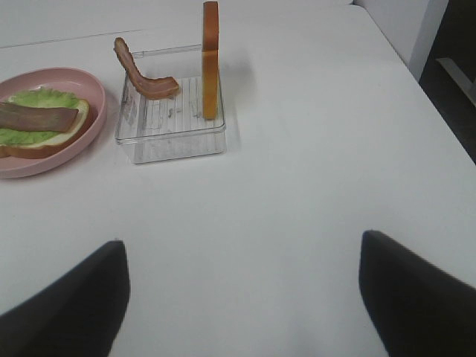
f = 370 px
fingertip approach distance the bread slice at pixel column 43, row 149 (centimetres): 35.5
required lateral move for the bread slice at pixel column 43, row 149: left
